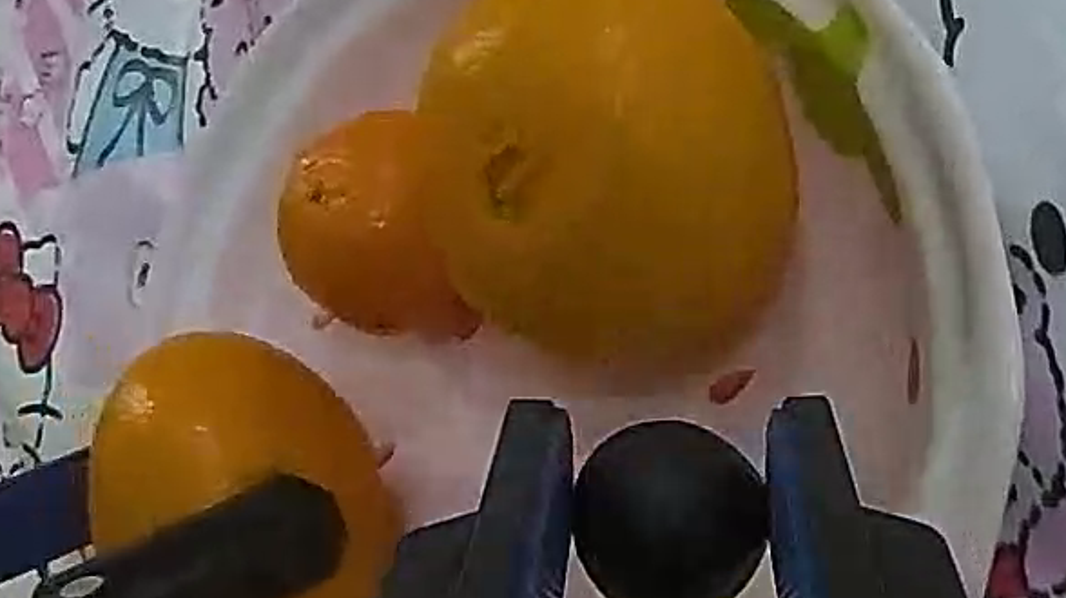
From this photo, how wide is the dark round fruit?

22 mm.

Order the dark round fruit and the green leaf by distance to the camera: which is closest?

The dark round fruit.

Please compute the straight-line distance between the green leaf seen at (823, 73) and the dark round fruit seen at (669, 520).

83 mm.

